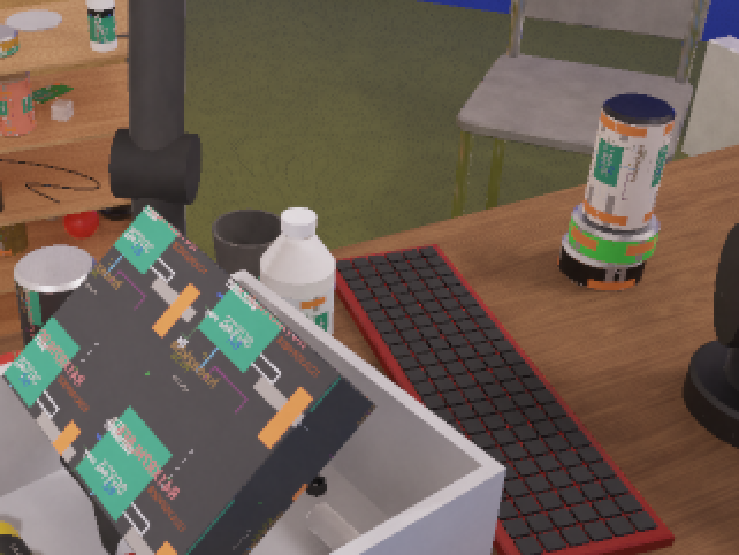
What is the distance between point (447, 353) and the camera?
3.325ft

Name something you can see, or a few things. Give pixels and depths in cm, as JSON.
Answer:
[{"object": "box", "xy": [183, 404], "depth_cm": 67.8}, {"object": "keyboard", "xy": [498, 411], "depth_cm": 95.3}, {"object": "can", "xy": [627, 162], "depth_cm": 106.5}]

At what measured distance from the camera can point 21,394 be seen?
29.17 inches

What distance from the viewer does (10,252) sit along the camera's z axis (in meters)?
2.069

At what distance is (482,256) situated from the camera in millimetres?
1190

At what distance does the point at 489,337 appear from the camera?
3.409 ft

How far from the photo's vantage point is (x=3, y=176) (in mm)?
2052

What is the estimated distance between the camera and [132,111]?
918 millimetres

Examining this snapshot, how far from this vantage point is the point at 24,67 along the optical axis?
177.6cm
